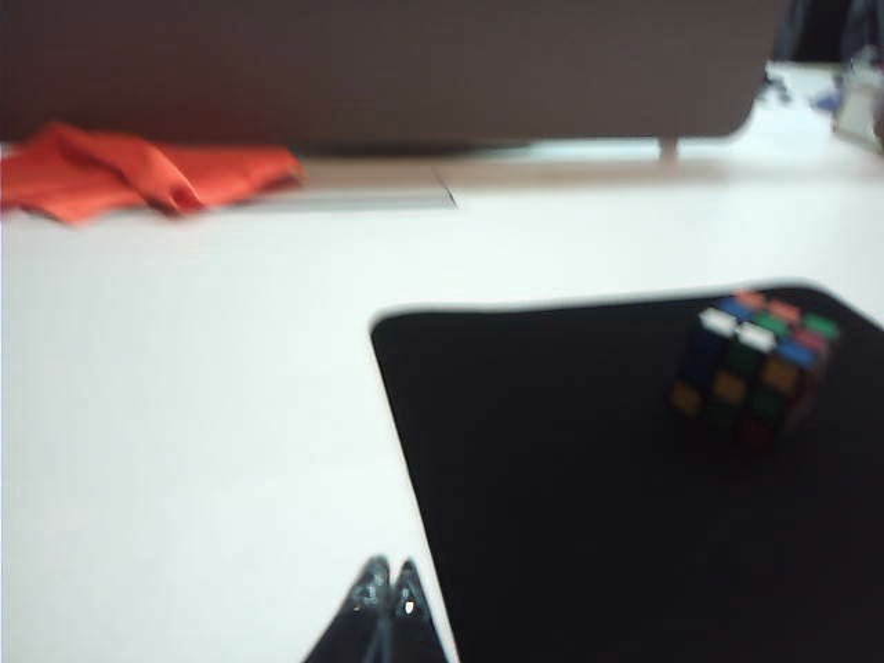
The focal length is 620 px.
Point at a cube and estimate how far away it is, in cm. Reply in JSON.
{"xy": [756, 358], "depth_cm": 31.4}
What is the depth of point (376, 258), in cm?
50.4
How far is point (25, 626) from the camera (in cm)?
22.8
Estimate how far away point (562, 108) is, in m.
0.725
